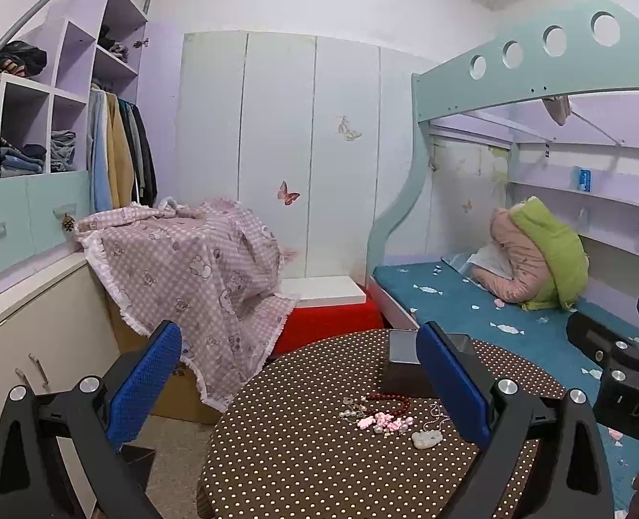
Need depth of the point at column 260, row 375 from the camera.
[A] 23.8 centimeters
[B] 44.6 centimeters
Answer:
[B]
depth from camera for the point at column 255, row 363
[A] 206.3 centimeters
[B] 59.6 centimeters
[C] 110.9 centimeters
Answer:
[C]
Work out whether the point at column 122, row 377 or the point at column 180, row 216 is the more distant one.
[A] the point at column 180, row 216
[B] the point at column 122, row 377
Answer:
[A]
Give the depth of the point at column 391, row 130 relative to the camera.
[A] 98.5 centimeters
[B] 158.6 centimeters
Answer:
[B]
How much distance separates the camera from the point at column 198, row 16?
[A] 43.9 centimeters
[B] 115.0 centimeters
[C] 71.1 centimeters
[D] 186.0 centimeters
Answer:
[B]
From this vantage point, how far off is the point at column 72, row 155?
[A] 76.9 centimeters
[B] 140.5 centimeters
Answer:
[A]
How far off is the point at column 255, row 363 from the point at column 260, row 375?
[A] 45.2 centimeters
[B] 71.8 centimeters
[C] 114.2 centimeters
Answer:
[B]
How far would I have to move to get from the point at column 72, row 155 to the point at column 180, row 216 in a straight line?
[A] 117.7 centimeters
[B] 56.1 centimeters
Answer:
[B]
